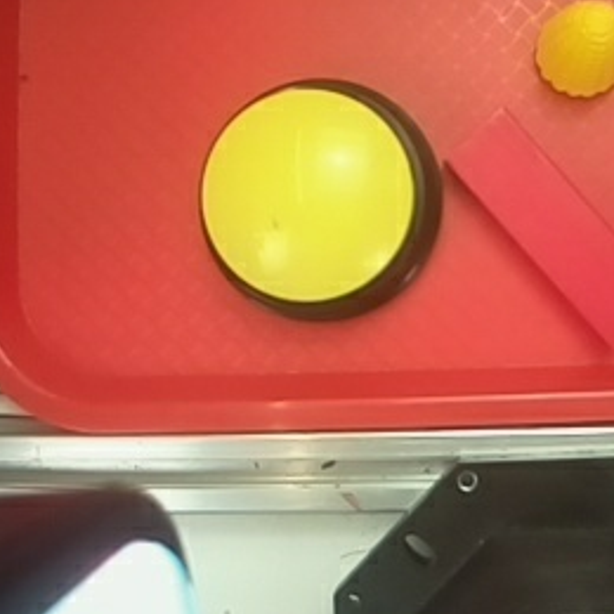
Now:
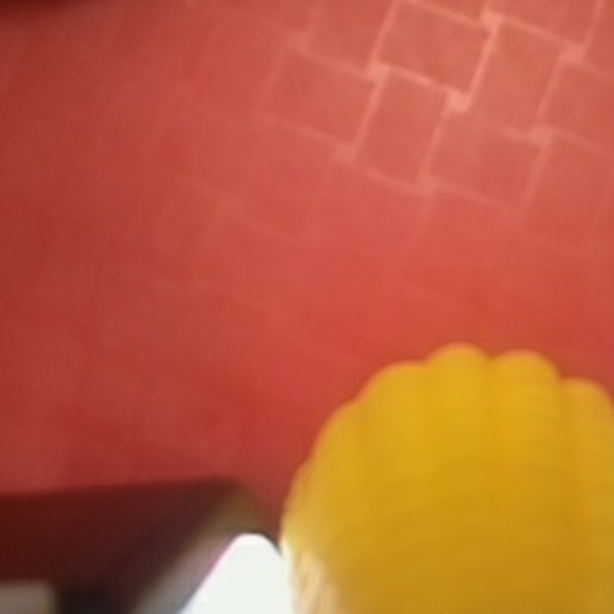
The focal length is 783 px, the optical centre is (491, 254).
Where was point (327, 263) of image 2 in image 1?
out of view
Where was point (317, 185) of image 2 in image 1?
out of view
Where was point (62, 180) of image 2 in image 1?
out of view
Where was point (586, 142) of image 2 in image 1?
out of view
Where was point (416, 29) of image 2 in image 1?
out of view
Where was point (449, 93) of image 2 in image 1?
out of view
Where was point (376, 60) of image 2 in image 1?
out of view
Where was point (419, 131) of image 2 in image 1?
out of view
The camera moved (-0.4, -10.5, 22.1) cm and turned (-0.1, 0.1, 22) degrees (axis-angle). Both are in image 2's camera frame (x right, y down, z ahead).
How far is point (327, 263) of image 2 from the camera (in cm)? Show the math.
Same point in image 1: out of view, so can't triangulate
Depth ≈ 7.2 cm
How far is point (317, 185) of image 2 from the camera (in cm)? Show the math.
Same point in image 1: out of view, so can't triangulate
Depth ≈ 7.2 cm
